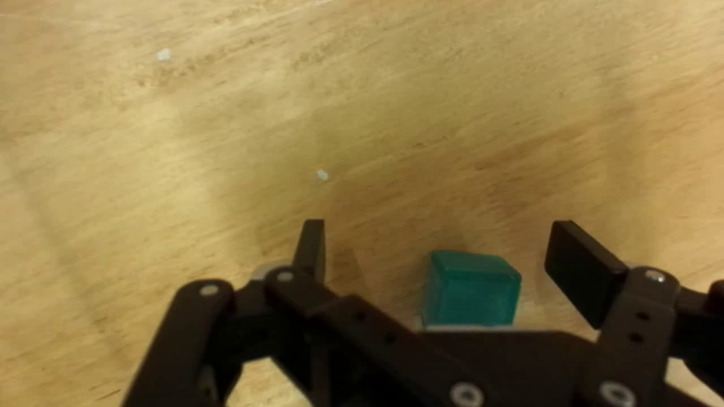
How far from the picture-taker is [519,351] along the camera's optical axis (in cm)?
9.0

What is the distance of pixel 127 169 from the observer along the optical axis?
172mm

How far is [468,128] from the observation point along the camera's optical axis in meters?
0.177

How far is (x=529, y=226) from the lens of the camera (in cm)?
18.7

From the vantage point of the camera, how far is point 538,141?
180 millimetres

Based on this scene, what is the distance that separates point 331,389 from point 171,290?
115mm

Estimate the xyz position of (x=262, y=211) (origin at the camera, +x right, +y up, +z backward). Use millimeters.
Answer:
(-44, -3, -179)

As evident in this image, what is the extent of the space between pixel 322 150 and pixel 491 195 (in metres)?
0.077

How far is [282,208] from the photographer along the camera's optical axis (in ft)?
0.588

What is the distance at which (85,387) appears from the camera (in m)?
0.192

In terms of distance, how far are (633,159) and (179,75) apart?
197 mm

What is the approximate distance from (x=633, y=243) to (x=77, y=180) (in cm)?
24.5

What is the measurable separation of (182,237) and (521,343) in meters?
0.144

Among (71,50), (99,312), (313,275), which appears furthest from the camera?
(99,312)

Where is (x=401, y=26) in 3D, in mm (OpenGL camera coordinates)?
(15, 73, -169)

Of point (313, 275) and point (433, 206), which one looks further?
point (433, 206)

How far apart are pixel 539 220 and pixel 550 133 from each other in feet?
0.127

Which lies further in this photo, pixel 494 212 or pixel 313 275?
pixel 494 212

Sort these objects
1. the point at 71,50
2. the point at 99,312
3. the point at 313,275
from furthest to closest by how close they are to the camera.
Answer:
the point at 99,312
the point at 71,50
the point at 313,275

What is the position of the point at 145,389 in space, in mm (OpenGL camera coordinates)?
(-40, -34, -76)

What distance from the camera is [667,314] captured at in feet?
0.304

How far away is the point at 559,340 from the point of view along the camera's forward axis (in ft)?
0.306
